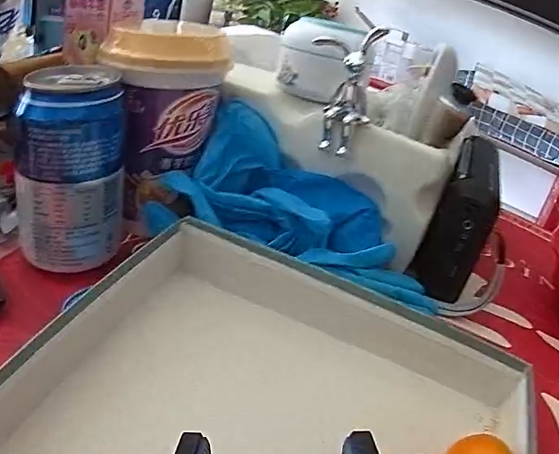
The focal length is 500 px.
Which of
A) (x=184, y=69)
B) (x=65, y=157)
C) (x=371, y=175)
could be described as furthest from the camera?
(x=371, y=175)

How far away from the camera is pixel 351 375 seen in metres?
0.24

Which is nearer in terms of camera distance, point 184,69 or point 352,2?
point 184,69

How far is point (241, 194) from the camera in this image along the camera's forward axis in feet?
1.05

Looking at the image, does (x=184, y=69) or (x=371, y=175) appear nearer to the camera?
(x=184, y=69)

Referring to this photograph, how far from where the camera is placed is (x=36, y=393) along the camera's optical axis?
0.589 feet

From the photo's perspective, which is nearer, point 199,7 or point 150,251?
point 150,251

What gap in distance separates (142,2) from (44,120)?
131 mm

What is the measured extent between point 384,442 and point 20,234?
230 mm

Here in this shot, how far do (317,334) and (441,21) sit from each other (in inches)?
70.20

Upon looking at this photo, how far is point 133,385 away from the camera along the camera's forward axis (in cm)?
20.7

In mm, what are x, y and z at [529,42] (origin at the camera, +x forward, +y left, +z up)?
(1603, -914, 730)

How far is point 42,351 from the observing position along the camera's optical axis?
179 millimetres

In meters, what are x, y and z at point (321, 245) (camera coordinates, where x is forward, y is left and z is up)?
(0.291, -0.025, -0.010)

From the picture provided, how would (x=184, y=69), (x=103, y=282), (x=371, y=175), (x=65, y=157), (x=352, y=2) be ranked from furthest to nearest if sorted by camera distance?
(x=352, y=2)
(x=371, y=175)
(x=184, y=69)
(x=65, y=157)
(x=103, y=282)

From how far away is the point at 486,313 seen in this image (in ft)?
1.08

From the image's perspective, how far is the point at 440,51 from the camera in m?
0.29

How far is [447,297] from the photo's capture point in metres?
0.32

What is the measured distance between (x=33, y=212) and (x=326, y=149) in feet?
0.58

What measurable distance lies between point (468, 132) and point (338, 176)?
0.16 meters

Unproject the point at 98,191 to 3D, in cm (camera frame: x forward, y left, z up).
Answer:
(25.5, 9.6, 2.1)

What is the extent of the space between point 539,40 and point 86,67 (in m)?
1.81

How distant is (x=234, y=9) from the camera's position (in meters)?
1.88
